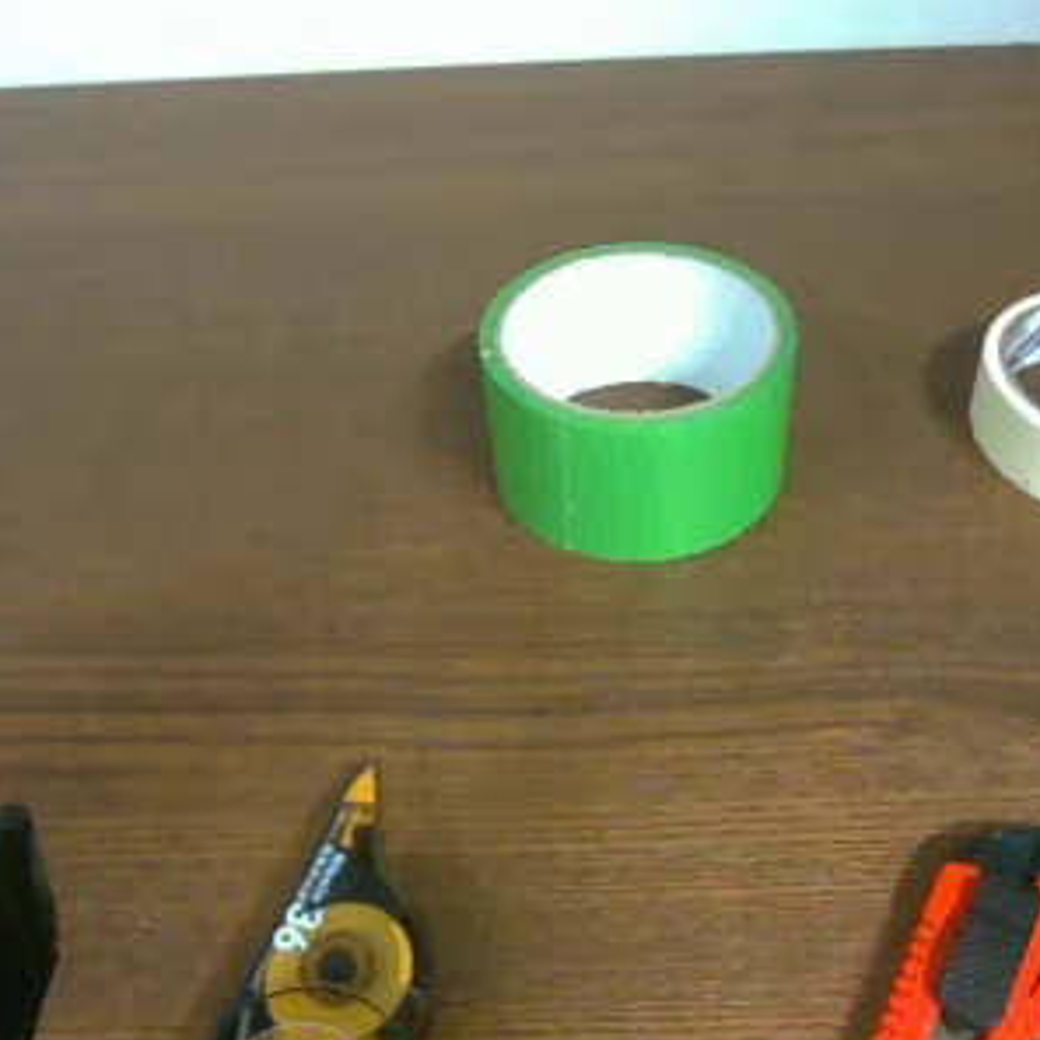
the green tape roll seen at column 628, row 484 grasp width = 8cm
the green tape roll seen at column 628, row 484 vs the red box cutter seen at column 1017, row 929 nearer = the red box cutter
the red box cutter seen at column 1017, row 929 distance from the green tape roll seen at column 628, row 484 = 14cm
